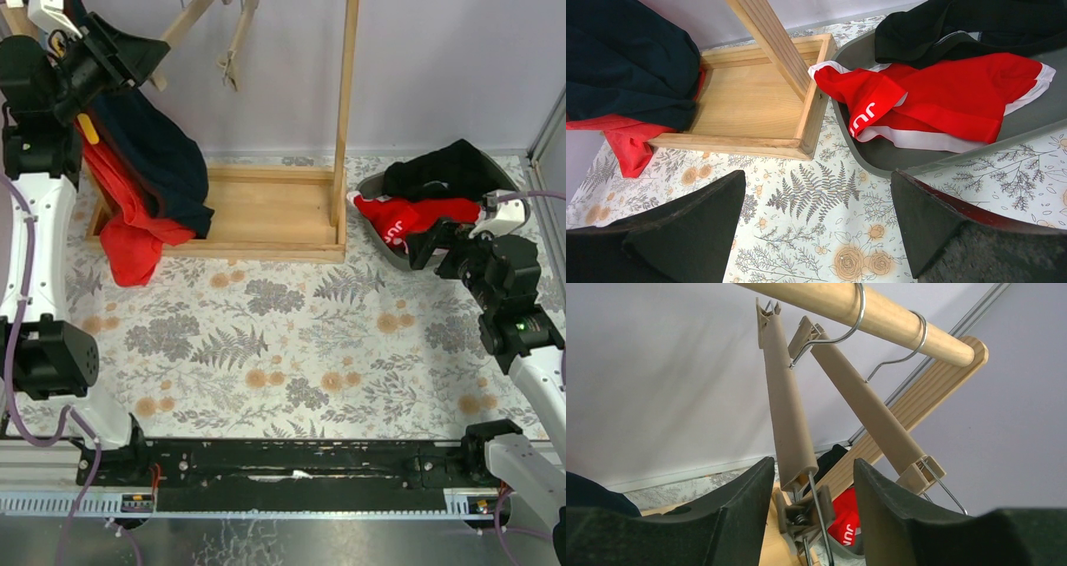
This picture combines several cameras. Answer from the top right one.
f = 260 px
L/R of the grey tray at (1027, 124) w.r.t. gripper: Right.
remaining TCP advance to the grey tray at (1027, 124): 15 centimeters.
